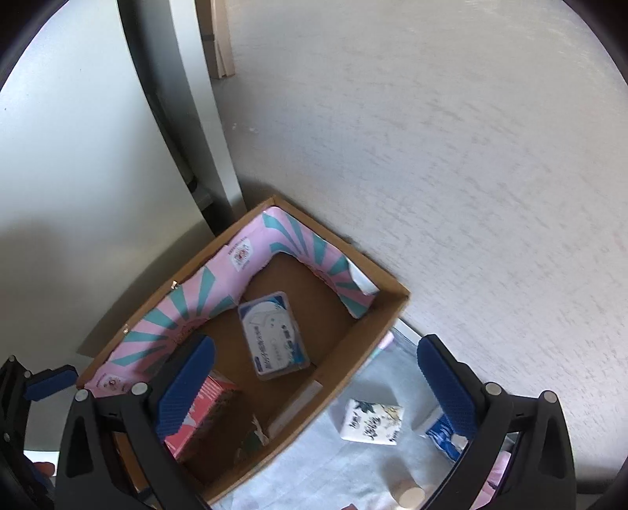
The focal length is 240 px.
> Distance of the surface at (128,205) from the lens in inches?
5.8 inches
> Quick one: the surface at (223,181) or the surface at (234,70), which is farther out from the camera?
the surface at (223,181)
> What distance separates the surface at (384,446) from the camera in inches?
7.6 inches
> How much distance separates the camera from the surface at (134,292) in inches?
7.8 inches
> please estimate depth for the surface at (347,239)
I need it in inches.
7.8 inches
> What depth would a depth sensor at the camera report for the surface at (209,389) in inches?
6.7 inches
